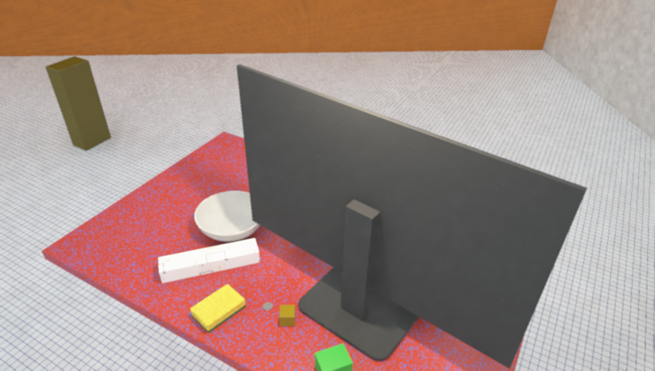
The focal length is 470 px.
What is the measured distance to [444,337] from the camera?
0.932 meters

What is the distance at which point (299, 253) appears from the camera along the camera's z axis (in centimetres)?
111.2

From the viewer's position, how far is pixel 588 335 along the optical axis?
1.863 m

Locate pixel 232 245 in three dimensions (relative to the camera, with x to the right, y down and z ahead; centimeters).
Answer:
(-21.9, 13.8, 108.1)

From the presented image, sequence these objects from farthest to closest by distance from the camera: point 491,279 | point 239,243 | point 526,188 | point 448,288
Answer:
point 239,243 > point 448,288 > point 491,279 > point 526,188

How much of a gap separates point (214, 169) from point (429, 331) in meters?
0.775

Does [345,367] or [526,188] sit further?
[345,367]

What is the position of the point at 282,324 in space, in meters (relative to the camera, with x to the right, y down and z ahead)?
(-0.091, 0.278, 0.942)

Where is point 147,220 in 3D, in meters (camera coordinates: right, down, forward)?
(-0.460, 0.090, 1.199)

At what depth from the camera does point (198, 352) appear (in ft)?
5.821

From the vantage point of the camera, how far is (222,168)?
139.1 cm

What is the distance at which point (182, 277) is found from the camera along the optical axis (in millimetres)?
1041

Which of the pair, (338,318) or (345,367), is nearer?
(345,367)

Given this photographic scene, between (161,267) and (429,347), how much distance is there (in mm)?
583

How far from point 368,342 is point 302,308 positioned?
0.155 m

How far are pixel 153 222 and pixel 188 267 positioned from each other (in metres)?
0.230

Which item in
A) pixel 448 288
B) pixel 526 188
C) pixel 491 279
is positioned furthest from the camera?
pixel 448 288

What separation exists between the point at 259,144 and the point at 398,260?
1.144 feet

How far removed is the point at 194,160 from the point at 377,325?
30.92 inches

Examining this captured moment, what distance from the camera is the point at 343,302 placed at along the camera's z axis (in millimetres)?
958

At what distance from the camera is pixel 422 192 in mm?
726

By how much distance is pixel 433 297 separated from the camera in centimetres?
82.2
